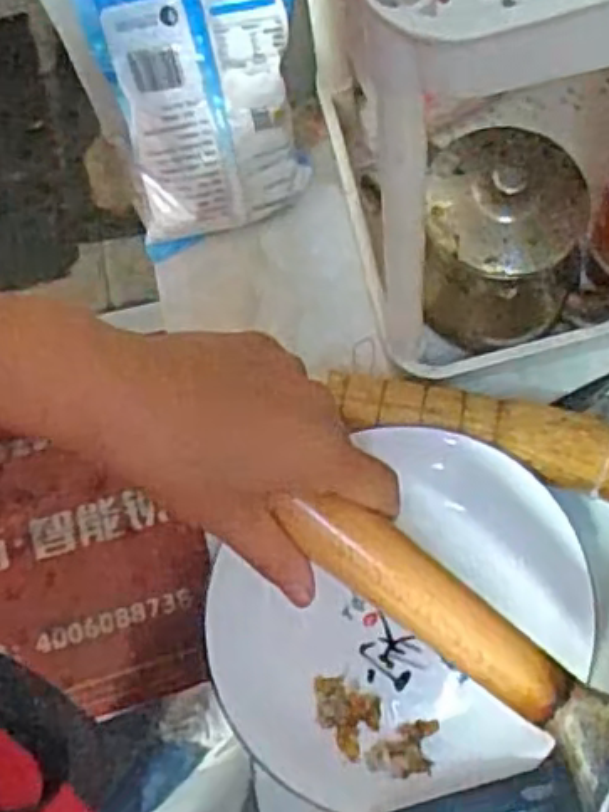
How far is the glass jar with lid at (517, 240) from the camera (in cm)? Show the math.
Endpoints: (506, 125), (506, 348)
Actual span ≈ 11.6 cm
Apparent span = 348 - 125 = 223 px
Focal length ≈ 960 px
Distance from the camera = focal length · actual span / apparent span = 960 · 11.6 / 223 = 49.9 cm
